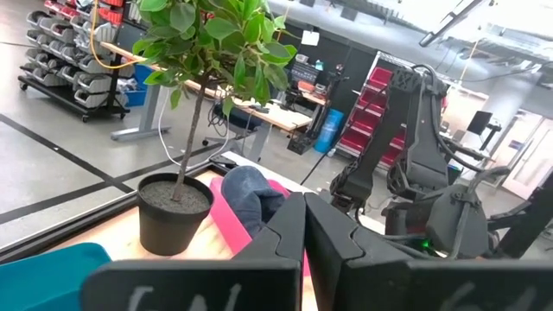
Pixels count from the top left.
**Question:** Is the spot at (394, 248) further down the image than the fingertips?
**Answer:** Yes

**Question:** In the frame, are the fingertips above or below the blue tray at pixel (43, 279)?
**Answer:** Above

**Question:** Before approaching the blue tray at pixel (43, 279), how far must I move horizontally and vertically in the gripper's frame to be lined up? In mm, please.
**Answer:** Left: 282 mm, down: 185 mm

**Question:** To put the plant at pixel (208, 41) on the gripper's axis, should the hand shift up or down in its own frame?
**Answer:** Up

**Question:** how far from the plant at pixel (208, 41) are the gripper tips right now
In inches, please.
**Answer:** 11 in

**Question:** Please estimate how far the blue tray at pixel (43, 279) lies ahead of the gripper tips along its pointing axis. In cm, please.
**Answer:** 15 cm

